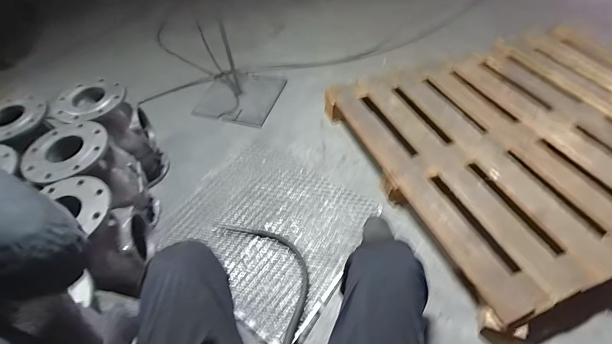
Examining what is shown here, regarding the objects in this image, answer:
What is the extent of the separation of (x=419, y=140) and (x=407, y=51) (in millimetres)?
665

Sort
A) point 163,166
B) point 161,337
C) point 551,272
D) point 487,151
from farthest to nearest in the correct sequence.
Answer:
point 163,166, point 487,151, point 551,272, point 161,337

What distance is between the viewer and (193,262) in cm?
56.8

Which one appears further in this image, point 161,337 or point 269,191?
point 269,191

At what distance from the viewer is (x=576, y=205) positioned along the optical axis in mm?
957

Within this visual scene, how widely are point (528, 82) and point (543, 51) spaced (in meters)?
0.24

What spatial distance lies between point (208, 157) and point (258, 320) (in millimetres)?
636

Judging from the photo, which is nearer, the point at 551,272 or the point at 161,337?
the point at 161,337

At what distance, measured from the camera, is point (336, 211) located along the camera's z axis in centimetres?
112.8

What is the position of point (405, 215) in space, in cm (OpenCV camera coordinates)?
(33.3, 14.8, 108.5)

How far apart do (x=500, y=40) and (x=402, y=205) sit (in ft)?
3.36

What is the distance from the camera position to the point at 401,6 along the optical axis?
5.875 ft

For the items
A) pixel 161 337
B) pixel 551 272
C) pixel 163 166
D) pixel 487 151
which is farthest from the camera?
pixel 163 166

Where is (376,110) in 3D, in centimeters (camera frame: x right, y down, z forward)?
(27.9, -24.2, 128.3)

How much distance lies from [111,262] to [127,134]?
47.0cm

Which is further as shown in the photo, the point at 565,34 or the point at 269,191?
the point at 565,34

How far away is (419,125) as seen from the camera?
1202mm

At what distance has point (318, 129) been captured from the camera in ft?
4.49

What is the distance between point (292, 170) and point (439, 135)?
55.5 centimetres

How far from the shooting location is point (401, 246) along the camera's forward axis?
1.743 ft

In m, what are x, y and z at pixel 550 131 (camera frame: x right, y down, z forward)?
(0.872, -0.146, 1.153)

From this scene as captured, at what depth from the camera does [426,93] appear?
1.30 metres

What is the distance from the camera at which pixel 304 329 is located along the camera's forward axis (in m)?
0.88
